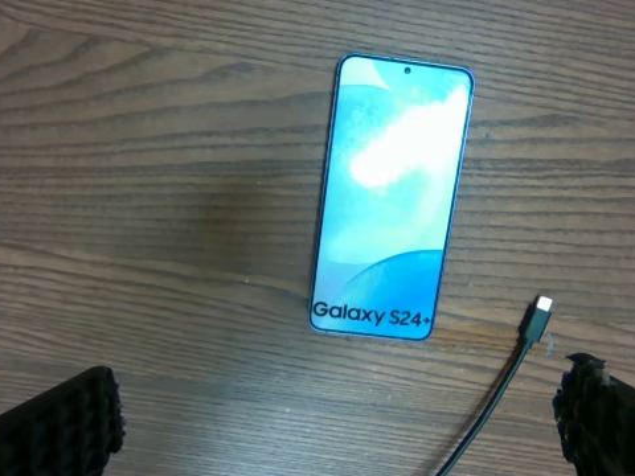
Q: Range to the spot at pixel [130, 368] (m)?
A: About 0.267 m from the camera.
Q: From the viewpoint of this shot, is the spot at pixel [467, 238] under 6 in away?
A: no
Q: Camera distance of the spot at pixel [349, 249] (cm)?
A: It's 24.8 cm away.
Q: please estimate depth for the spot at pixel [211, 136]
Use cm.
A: Approximately 24.4 cm.
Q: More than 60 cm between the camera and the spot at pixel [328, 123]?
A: no
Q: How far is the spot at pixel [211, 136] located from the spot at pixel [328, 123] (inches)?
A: I'd say 2.6 in.
